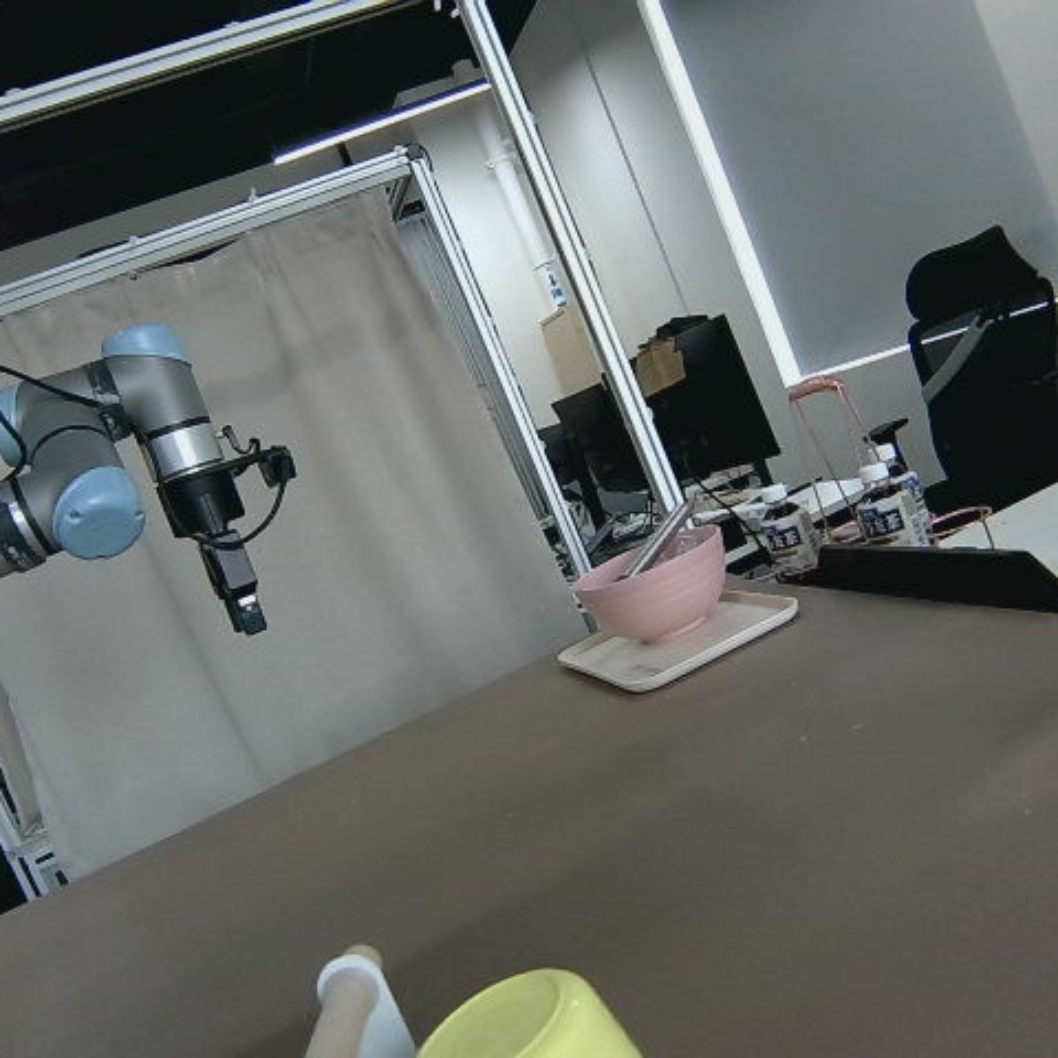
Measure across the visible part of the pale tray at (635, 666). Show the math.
True span ≈ 25.0 cm
Edges: (586, 674), (796, 605)
Apparent span = √((796 − 586)² + (674 − 605)²) = 221 px
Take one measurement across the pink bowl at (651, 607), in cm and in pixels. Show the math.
True span ≈ 17.0 cm
Edges: (591, 616), (723, 566)
Apparent span = √((723 − 591)² + (616 − 566)²) = 141 px
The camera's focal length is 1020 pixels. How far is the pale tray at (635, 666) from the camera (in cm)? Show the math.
Depth = focal length × true span / apparent span = 1020 × 25.0 / 221 = 115.4 cm
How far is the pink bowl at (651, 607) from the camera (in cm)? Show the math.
Depth = focal length × true span / apparent span = 1020 × 17.0 / 141 = 123.0 cm
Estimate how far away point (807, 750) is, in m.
0.76
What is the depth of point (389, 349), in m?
2.01
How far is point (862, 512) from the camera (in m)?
1.15
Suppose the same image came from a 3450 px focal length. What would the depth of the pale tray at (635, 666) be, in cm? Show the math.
Depth = focal length × true span / apparent span = 3450 × 25.0 / 221 = 390.3 cm
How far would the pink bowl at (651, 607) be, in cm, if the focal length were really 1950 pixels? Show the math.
Depth = focal length × true span / apparent span = 1950 × 17.0 / 141 = 235.1 cm
